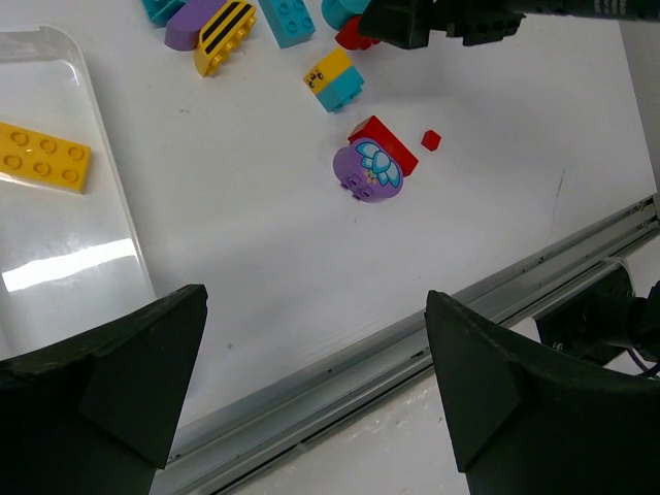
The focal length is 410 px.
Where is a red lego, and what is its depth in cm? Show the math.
Location: (372, 129)
Endpoints: (357, 126), (417, 163)
Size in the image = √((417 − 357)² + (163 − 126)²) = 70 px
Physical size ≈ 6.7 cm
Distance = focal length × physical size / size in the image = 410 × 6.7 / 70 = 39.2 cm
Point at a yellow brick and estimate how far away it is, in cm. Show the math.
Location: (333, 66)
Endpoints: (309, 86), (346, 54)
Size in the image = √((346 − 309)² + (86 − 54)²) = 49 px
Physical size ≈ 4.3 cm
Distance = focal length × physical size / size in the image = 410 × 4.3 / 49 = 36.0 cm
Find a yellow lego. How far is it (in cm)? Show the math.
Location: (33, 155)
Endpoints: (36, 181), (46, 135)
Size in the image = √((46 − 36)² + (181 − 135)²) = 47 px
Physical size ≈ 3.1 cm
Distance = focal length × physical size / size in the image = 410 × 3.1 / 47 = 27.0 cm
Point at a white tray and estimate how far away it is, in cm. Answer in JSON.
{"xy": [74, 275], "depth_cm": 28.5}
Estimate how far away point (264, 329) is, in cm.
34.6
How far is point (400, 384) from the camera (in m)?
0.41
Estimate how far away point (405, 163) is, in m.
0.38
